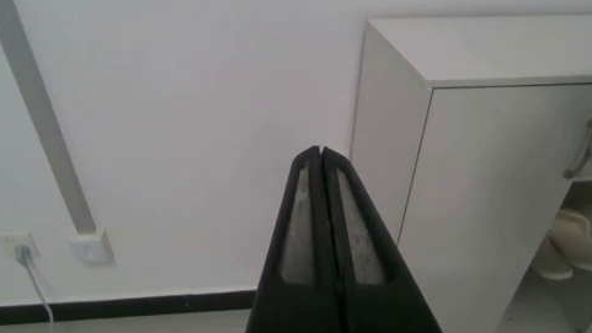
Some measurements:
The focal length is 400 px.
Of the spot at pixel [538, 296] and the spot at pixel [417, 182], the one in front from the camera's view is the spot at pixel [417, 182].
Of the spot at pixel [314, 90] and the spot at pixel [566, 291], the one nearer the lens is the spot at pixel [314, 90].
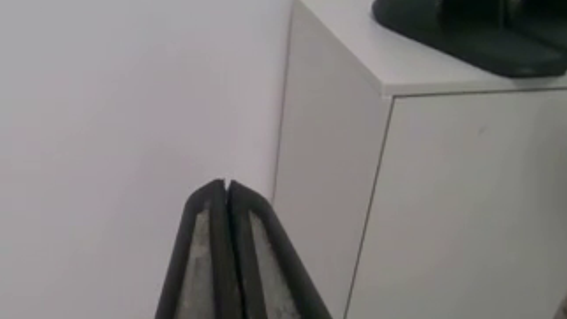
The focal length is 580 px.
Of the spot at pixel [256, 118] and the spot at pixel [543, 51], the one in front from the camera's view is the spot at pixel [543, 51].
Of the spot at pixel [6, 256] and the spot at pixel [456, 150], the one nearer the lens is the spot at pixel [456, 150].
